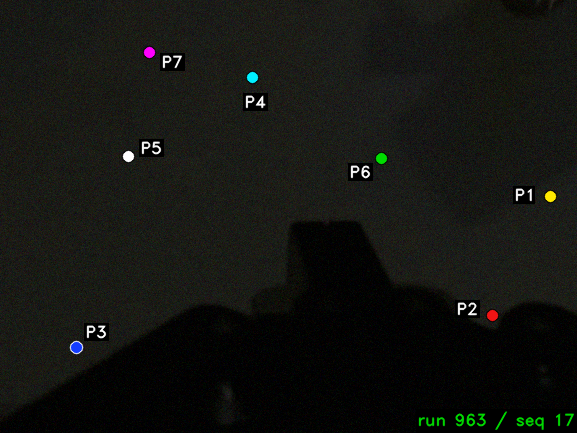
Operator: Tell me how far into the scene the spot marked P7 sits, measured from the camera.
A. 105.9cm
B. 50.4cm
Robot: B
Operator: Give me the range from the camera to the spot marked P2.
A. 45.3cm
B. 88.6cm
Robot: A
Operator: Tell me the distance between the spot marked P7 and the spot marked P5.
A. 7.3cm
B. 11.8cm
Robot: A
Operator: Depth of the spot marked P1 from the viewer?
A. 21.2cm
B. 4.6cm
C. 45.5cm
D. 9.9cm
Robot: C
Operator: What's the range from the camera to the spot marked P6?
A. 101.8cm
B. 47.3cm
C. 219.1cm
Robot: B
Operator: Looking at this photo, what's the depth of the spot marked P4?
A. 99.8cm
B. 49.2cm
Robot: B
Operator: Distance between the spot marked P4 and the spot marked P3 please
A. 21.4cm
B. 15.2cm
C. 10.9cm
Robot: A
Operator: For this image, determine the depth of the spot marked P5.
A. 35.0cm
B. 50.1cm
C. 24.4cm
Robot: B
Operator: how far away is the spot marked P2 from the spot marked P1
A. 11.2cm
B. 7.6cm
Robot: B
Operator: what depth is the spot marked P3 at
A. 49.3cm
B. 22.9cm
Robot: A
